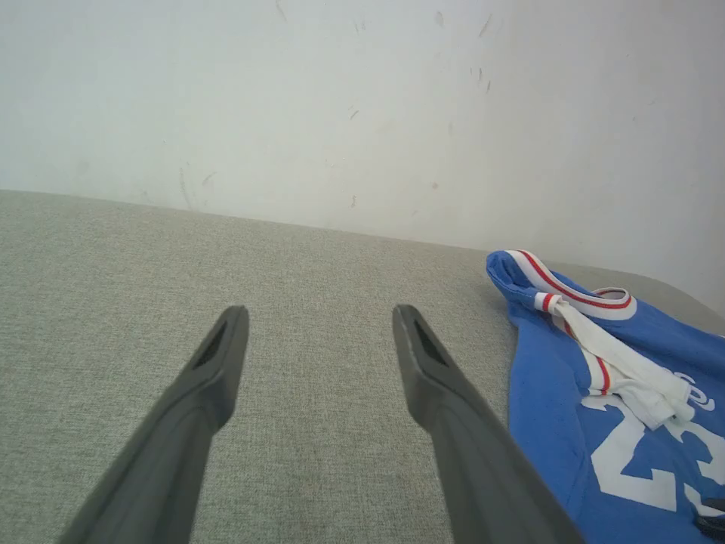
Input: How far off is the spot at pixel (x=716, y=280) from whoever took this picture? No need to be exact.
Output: roughly 32 inches
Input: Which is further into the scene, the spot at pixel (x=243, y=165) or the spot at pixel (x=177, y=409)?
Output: the spot at pixel (x=243, y=165)
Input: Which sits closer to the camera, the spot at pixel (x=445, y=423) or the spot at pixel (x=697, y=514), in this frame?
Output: the spot at pixel (x=445, y=423)
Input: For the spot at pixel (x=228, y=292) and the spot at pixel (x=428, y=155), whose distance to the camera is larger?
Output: the spot at pixel (x=428, y=155)
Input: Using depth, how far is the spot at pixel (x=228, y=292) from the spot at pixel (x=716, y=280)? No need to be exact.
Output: roughly 40 inches
